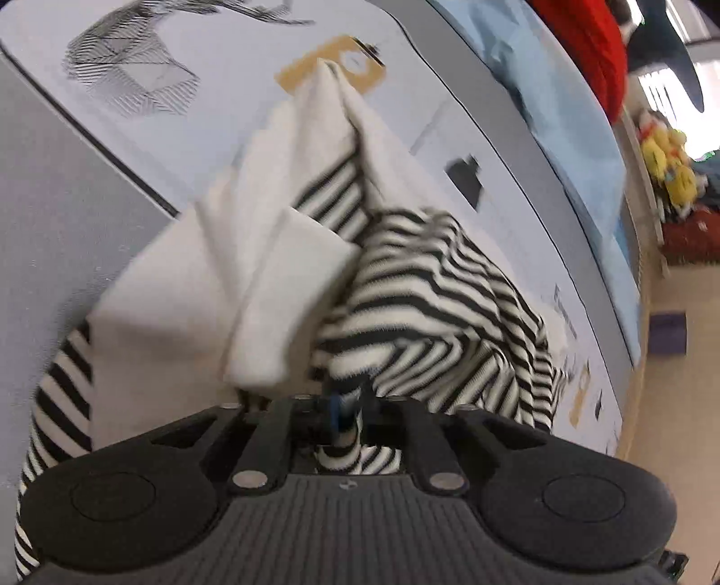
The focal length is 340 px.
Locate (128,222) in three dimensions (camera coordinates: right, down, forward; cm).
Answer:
(-12.5, -4.4, 15.3)

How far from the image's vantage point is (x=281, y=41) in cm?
20.8

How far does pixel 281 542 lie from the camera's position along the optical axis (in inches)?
1.69

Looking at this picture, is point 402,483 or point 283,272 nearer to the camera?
point 402,483

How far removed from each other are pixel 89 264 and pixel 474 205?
0.338 meters

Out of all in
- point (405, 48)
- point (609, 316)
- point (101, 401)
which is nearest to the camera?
point (101, 401)

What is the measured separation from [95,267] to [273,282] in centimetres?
10.6

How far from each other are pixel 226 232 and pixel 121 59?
15.7cm

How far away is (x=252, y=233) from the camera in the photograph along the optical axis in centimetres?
18.4

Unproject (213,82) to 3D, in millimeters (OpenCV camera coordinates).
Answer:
(-95, -151, 179)

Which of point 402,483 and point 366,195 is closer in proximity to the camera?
point 402,483

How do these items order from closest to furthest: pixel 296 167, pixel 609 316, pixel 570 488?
pixel 570 488
pixel 296 167
pixel 609 316

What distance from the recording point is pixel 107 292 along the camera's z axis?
0.478 ft

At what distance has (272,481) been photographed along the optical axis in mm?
59

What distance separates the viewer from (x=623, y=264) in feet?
2.364

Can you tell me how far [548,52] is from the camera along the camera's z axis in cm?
36.4

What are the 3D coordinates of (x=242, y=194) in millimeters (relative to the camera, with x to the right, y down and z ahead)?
(-65, -64, 185)

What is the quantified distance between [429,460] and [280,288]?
5.67 inches

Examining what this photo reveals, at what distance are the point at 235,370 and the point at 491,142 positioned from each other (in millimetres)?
390

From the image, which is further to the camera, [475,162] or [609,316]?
[609,316]

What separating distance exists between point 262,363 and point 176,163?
13.1cm

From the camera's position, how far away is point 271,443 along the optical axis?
0.244 ft

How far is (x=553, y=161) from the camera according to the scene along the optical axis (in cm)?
47.0
